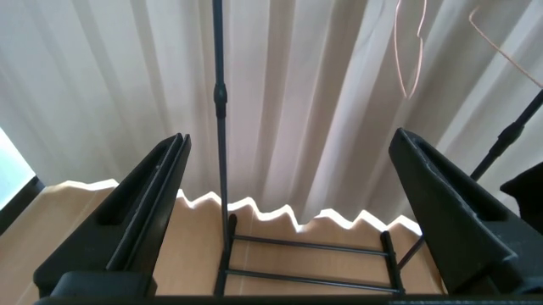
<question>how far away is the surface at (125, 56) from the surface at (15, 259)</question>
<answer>Approximately 102.2 cm.</answer>
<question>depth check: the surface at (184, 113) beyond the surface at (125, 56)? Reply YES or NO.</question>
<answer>YES.</answer>
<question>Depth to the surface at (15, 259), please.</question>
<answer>Approximately 117.1 cm.</answer>
